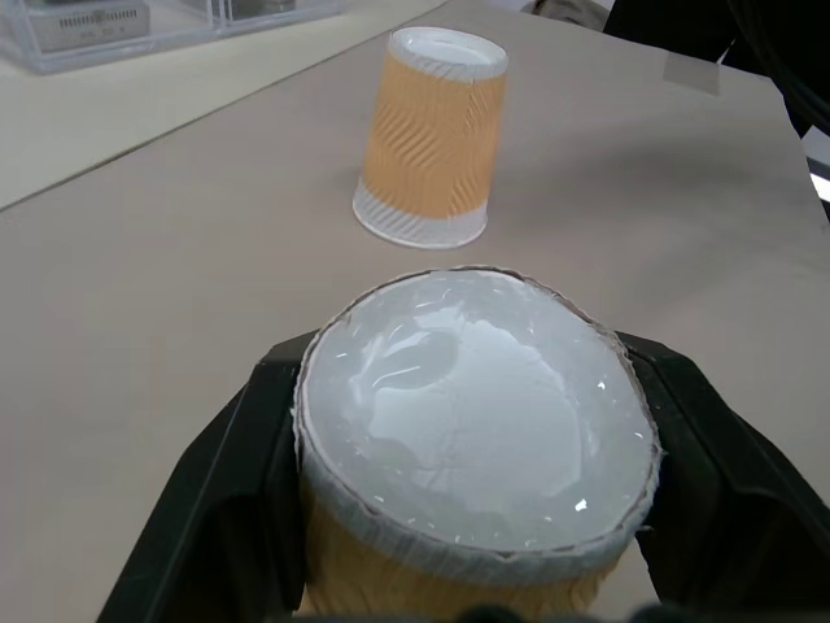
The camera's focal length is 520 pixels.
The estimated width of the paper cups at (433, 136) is 6.0 cm.
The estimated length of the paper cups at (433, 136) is 10.1 cm.
